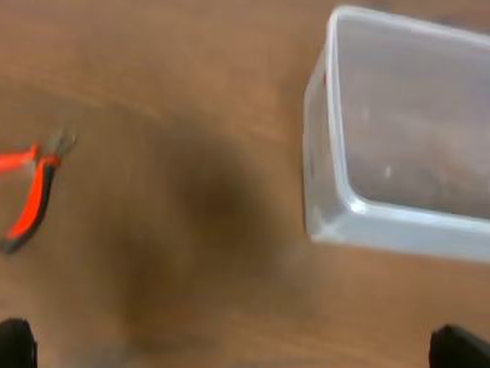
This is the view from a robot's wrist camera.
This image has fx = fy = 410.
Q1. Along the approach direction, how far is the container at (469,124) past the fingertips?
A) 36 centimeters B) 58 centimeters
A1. A) 36 centimeters

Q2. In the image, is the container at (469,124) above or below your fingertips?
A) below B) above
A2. B) above

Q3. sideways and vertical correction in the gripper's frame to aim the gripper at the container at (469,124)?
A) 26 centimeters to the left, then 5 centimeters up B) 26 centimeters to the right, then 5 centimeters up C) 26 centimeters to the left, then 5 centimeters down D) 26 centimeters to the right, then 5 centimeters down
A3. D) 26 centimeters to the right, then 5 centimeters down

